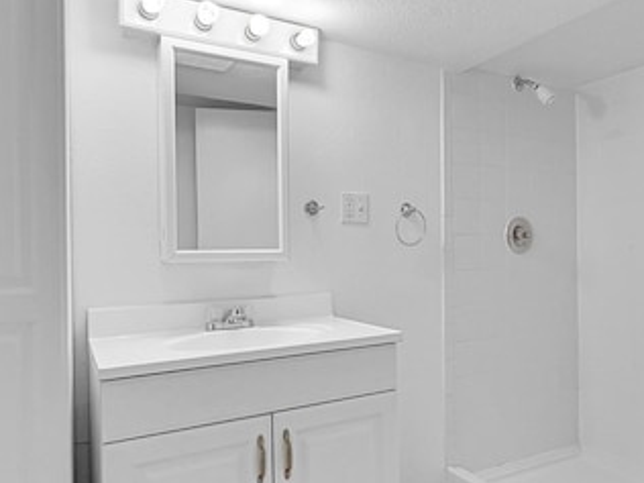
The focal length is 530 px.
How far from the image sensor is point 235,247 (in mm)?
1956

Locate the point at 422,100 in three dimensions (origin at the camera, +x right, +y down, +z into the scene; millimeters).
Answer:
(476, -644, 2397)

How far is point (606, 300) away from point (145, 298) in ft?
7.47

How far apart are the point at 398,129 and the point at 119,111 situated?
1.12 m

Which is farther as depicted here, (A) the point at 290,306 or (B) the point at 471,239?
(B) the point at 471,239

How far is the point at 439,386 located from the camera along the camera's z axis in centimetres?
239

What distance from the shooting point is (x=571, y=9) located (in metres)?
1.82

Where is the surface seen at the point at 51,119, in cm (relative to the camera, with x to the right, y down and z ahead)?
(-60, -28, 127)

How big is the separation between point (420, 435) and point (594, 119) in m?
1.90

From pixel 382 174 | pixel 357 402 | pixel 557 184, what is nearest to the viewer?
pixel 357 402

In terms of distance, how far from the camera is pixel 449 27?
2.00 metres

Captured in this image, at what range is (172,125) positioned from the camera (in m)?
1.87

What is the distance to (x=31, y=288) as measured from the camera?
125 cm

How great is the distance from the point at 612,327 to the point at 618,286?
0.22 meters

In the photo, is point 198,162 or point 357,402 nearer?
point 357,402

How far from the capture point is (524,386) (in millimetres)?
2622

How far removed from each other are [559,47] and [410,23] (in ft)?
2.53

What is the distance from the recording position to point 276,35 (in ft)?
6.51

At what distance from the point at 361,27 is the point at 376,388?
1.34 m

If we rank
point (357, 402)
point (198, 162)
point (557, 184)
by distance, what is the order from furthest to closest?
point (557, 184) > point (198, 162) > point (357, 402)

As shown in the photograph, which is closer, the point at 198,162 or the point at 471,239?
the point at 198,162

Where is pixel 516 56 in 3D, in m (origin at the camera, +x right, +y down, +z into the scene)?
(0.90, -0.85, 2.36)

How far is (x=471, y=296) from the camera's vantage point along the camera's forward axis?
2482 mm
